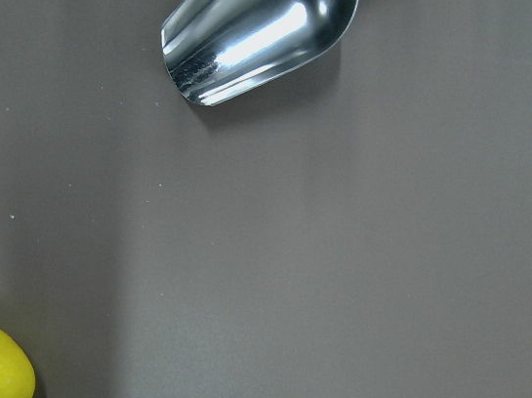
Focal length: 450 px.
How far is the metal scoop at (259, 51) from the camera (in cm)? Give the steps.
True size ≈ 12.1 cm
Edges: (162, 51), (327, 51)
Size in the image = 327 - 162 = 165 px
Distance = focal length × true size / size in the image = 450 × 12.1 / 165 = 33.0 cm
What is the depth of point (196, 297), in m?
0.363
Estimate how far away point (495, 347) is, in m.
0.372
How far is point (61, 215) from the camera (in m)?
0.357
